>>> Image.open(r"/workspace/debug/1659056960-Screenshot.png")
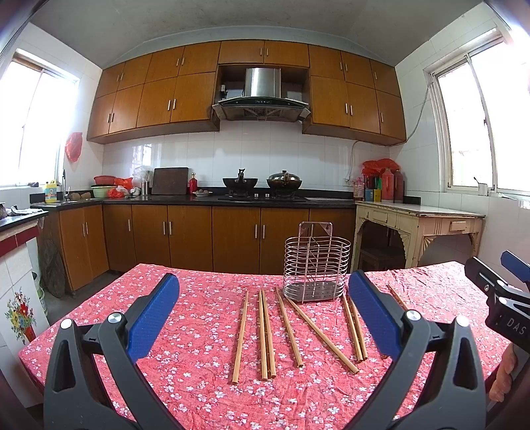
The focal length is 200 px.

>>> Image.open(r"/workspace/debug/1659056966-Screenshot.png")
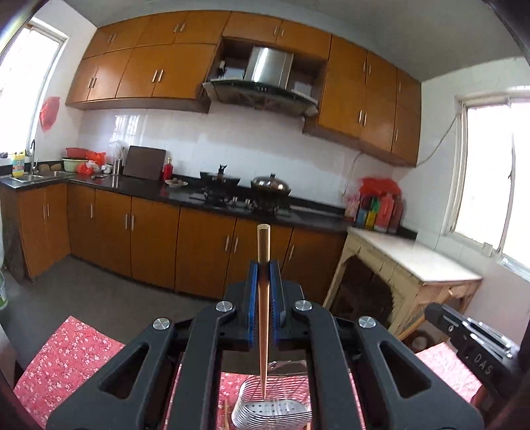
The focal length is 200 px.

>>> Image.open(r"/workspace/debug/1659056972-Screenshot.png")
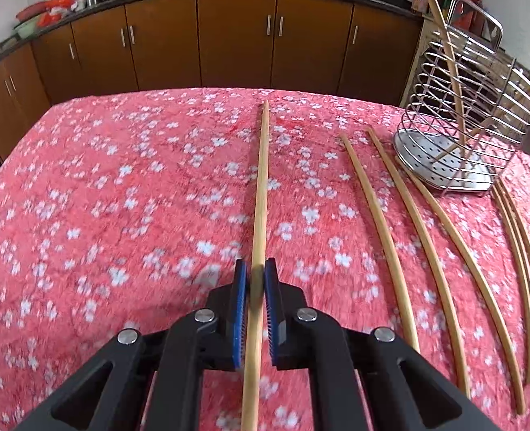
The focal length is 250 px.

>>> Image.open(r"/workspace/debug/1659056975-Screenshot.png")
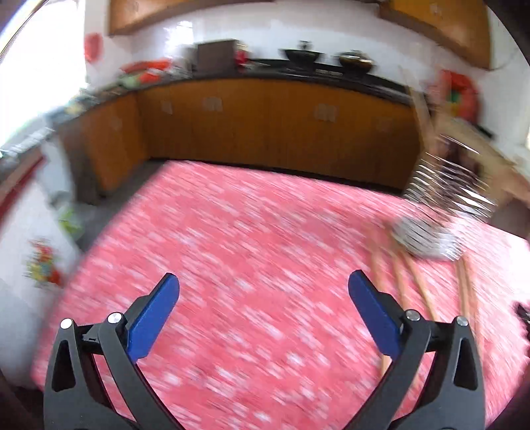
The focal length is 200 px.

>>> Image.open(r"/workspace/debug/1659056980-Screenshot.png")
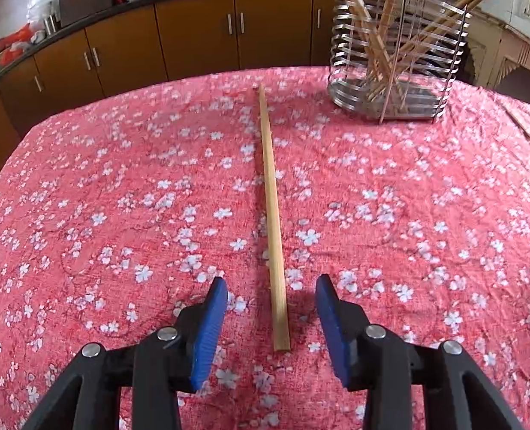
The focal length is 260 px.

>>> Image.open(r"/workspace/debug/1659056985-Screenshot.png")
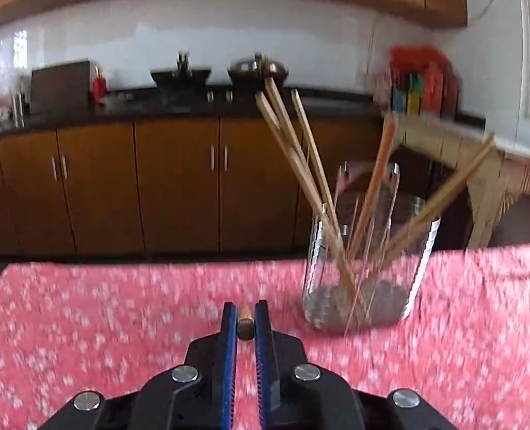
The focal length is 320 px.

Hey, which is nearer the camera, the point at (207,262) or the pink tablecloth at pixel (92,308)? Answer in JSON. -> {"estimate": "pink tablecloth at pixel (92,308)"}
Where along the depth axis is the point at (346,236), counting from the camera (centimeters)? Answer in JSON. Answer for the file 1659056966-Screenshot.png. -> {"estimate_cm": 134.7}
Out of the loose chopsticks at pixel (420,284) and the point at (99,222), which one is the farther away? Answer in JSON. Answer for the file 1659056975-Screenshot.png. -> {"estimate": "point at (99,222)"}
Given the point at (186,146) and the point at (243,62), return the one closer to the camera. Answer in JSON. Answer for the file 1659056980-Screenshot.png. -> {"estimate": "point at (186,146)"}
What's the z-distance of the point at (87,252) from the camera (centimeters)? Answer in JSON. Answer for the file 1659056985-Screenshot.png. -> {"estimate_cm": 140.6}
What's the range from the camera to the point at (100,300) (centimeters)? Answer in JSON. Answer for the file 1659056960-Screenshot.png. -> {"estimate_cm": 29.7}
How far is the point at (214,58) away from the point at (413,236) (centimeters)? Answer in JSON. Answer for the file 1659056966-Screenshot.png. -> {"estimate_cm": 218.1}
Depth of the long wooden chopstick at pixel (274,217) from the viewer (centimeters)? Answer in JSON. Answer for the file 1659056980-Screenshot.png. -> {"estimate_cm": 14.6}
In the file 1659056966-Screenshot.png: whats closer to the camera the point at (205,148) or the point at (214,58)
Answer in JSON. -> {"estimate": "point at (214,58)"}
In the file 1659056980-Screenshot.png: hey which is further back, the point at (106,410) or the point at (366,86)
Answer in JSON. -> {"estimate": "point at (366,86)"}
